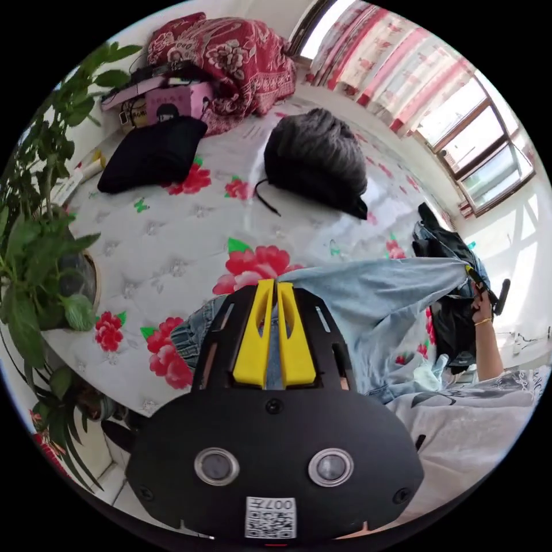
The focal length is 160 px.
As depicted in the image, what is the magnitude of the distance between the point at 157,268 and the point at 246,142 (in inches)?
19.28

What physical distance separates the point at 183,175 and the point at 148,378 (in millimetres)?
422

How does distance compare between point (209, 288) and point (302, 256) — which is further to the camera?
point (302, 256)

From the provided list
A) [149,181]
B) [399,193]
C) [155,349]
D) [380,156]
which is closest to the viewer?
[155,349]

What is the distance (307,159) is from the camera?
0.314m

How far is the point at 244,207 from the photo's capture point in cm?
33.9

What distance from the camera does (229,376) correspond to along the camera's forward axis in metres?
0.060

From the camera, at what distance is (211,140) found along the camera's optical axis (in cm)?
38.4

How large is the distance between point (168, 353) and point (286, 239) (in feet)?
1.054

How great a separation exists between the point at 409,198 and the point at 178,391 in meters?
1.363

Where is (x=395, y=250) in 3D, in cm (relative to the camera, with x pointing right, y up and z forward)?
(42.6, 10.5, 49.2)

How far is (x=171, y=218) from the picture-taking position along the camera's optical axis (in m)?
0.281

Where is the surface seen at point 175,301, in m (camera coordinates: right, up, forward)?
(-0.179, -0.037, 0.246)

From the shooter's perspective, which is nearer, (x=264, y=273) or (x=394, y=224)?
(x=264, y=273)

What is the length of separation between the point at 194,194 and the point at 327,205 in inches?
14.06

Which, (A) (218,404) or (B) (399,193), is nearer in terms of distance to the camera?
(A) (218,404)

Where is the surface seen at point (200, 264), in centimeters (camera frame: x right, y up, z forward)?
(-14.2, 2.7, 27.7)

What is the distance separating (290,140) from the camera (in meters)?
0.283

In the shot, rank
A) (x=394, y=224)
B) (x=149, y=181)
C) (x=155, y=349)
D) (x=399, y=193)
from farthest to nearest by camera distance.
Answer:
(x=399, y=193) > (x=394, y=224) > (x=149, y=181) > (x=155, y=349)

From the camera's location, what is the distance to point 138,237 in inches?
9.80

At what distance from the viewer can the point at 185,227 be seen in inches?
11.24

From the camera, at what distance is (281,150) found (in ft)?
1.031

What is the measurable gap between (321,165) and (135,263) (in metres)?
0.454
